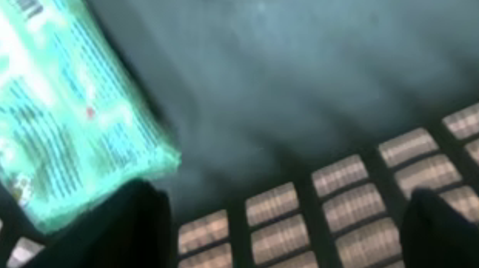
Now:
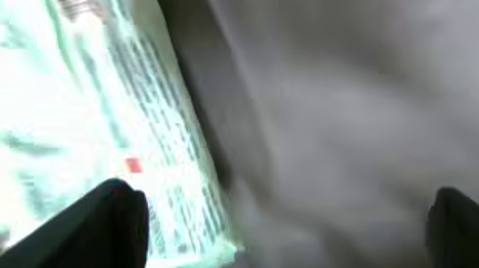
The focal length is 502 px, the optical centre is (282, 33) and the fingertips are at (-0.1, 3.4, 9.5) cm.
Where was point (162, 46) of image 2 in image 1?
[87, 28]
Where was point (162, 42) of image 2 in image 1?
[87, 25]
